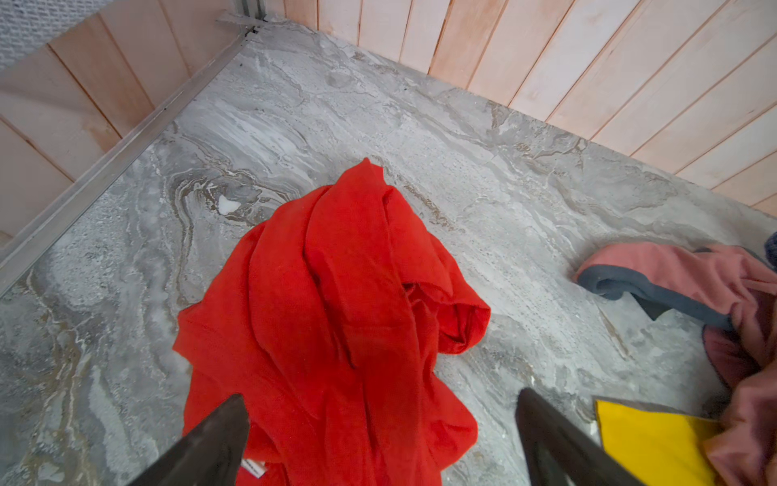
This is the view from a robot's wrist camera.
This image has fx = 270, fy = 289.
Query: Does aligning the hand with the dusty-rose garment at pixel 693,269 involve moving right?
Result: Yep.
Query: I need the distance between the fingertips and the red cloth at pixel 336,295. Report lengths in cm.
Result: 7.4 centimetres.
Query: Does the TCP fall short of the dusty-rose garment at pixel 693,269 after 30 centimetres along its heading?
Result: Nope.
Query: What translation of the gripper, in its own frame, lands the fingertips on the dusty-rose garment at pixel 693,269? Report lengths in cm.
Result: 33.7 centimetres to the right; 6.1 centimetres down; 18.5 centimetres forward.
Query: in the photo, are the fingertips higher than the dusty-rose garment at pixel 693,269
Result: Nope.
